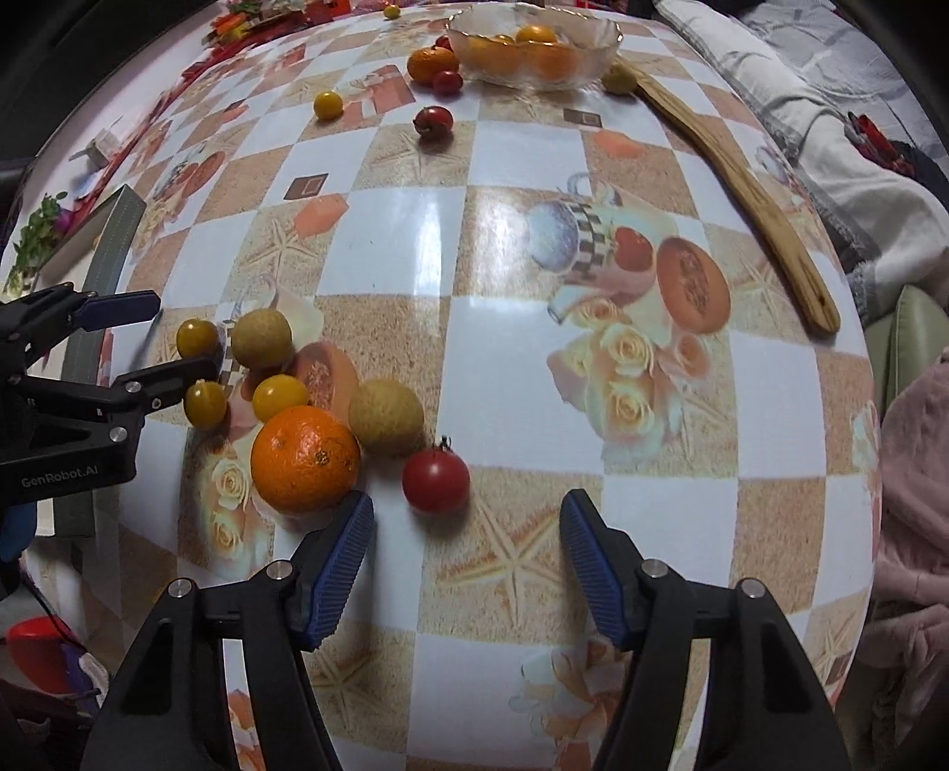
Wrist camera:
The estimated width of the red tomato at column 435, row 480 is 0.9 inches.
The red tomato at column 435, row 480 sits 4.4 inches from the camera.
